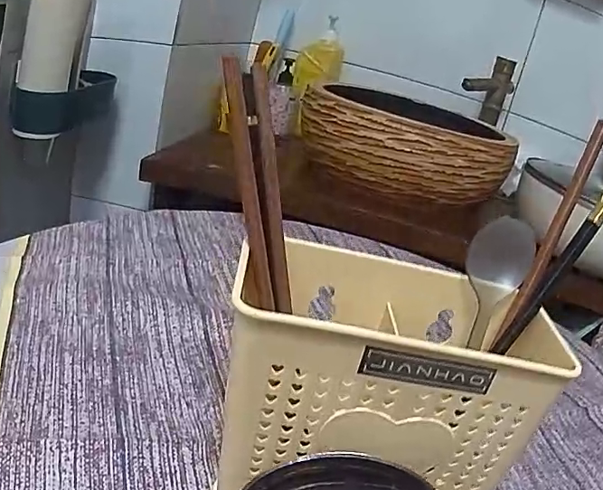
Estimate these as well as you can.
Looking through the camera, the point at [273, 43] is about 115 centimetres away.
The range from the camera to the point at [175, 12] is 83 centimetres.
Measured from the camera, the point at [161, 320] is 43 centimetres away.
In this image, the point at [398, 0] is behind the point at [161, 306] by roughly 67 centimetres.
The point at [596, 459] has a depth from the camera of 38 centimetres.
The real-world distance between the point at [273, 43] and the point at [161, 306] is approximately 86 centimetres.
